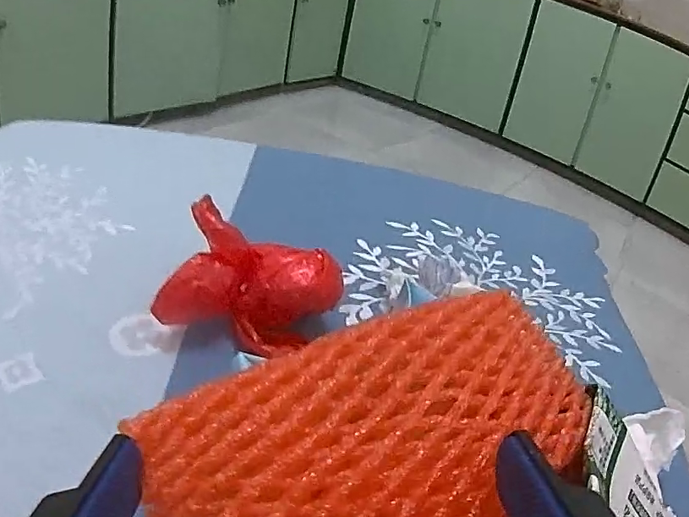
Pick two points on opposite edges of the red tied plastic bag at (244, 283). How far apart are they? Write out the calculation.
Physical size ≈ 6.8 cm
Edges: (188, 260), (316, 313)
Size in the image = √((316 − 188)² + (313 − 260)²) = 139 px
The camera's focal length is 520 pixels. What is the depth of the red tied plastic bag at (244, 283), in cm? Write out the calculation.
Depth = focal length × physical size / size in the image = 520 × 6.8 / 139 = 25.4 cm
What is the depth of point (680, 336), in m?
1.25
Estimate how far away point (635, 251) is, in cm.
161.7
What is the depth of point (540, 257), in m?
0.39
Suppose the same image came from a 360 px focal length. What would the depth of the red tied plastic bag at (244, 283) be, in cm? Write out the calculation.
Depth = focal length × physical size / size in the image = 360 × 6.8 / 139 = 17.6 cm
